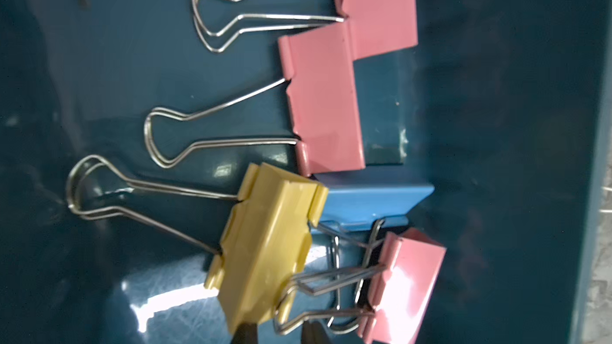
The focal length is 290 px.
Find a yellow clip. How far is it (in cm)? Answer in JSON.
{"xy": [267, 239], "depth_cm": 9.5}
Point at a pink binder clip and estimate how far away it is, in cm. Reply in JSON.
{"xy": [404, 275], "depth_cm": 12.9}
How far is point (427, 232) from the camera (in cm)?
13.5
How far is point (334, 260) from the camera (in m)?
0.136
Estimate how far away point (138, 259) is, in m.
0.108
